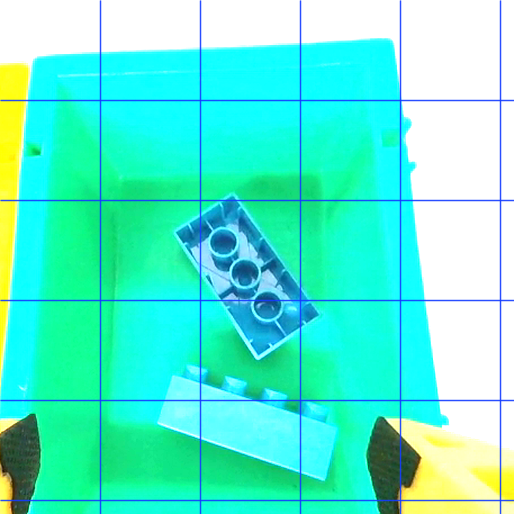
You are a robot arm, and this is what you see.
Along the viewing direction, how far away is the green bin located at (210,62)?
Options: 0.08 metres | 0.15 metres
0.15 metres
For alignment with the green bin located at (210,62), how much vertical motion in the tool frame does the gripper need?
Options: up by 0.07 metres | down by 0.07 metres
up by 0.07 metres
